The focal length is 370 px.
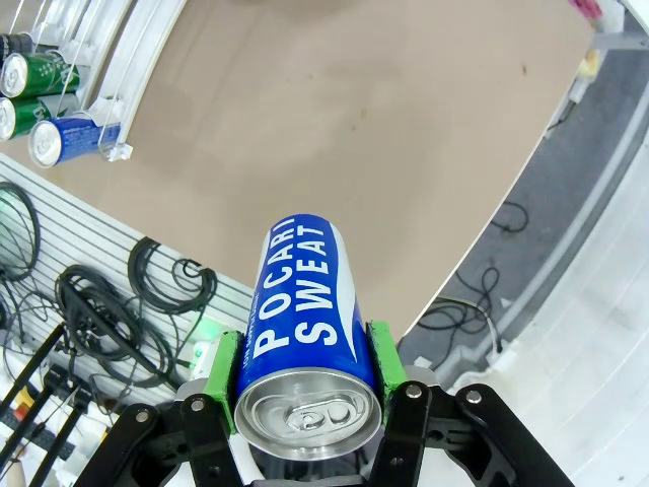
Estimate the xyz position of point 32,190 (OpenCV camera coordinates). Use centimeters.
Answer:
(-62.3, -13.2, 59.7)

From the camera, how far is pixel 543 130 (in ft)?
1.390

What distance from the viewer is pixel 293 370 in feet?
0.347

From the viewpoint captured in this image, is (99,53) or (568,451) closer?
(99,53)

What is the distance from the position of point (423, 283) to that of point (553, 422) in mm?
1053

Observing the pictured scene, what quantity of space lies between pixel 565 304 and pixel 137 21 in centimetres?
169.9

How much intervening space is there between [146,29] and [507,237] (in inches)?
60.10

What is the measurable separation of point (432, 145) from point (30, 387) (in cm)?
111.5

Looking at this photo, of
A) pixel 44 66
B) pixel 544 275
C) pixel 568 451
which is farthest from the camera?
pixel 544 275

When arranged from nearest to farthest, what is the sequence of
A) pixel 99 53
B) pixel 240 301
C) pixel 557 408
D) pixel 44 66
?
pixel 44 66
pixel 99 53
pixel 240 301
pixel 557 408

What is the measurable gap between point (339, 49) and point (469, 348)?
1.642m

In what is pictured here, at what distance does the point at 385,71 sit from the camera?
1.321ft

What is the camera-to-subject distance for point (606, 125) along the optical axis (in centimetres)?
125.4

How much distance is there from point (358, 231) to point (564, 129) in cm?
134.9

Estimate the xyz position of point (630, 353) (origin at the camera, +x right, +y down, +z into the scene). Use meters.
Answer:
(0.998, 0.332, 0.883)

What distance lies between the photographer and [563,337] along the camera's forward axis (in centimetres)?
127.7

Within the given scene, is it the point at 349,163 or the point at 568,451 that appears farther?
the point at 568,451

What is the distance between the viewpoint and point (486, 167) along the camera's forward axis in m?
0.449

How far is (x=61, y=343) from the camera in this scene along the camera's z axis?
72.1 centimetres

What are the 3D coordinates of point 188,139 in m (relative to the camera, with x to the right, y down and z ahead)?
(-0.178, -0.145, 0.435)

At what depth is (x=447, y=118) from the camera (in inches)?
16.69

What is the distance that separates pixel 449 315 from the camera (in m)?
1.631
